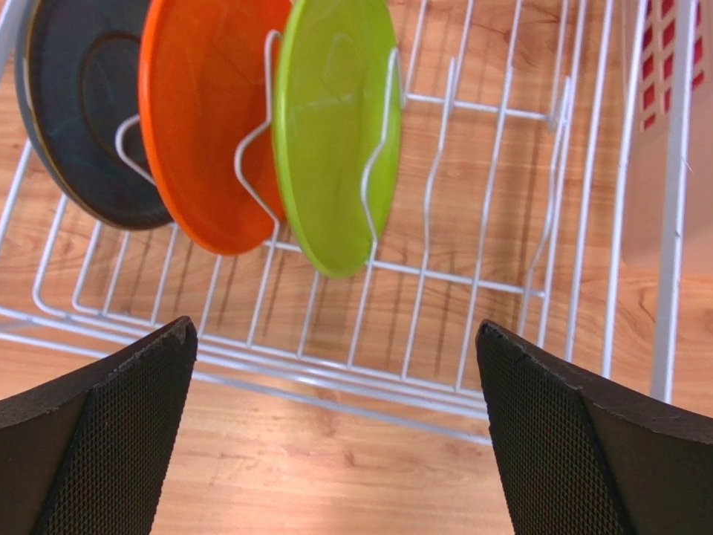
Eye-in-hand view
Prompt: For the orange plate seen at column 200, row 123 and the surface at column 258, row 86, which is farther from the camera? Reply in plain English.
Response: From the camera's viewpoint, the farther of the orange plate seen at column 200, row 123 and the surface at column 258, row 86 is the surface at column 258, row 86.

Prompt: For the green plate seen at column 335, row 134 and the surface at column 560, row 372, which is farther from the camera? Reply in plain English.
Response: From the camera's viewpoint, the farther of the green plate seen at column 335, row 134 and the surface at column 560, row 372 is the green plate seen at column 335, row 134.

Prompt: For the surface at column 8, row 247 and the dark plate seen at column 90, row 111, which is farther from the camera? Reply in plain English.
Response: From the camera's viewpoint, the farther of the surface at column 8, row 247 and the dark plate seen at column 90, row 111 is the surface at column 8, row 247.

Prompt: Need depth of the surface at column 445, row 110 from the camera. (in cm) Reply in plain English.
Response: In this image, the depth of the surface at column 445, row 110 is roughly 33 cm.

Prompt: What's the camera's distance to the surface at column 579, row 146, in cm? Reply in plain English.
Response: Seen from the camera, the surface at column 579, row 146 lies at a depth of 33 cm.

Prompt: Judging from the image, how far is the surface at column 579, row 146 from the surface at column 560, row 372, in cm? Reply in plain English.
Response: Going straight from the surface at column 579, row 146 to the surface at column 560, row 372 covers 27 cm.

